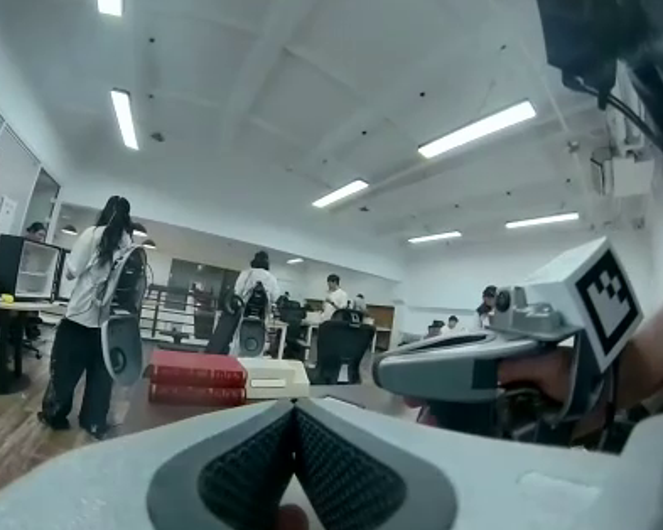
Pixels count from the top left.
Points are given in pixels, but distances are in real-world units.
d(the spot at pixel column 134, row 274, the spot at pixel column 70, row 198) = 375cm
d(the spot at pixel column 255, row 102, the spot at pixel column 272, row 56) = 85cm
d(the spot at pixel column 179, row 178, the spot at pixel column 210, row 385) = 489cm
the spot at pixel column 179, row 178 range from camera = 426cm
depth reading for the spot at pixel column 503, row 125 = 204cm
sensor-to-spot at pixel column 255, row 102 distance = 322cm
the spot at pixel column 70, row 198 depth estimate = 298cm
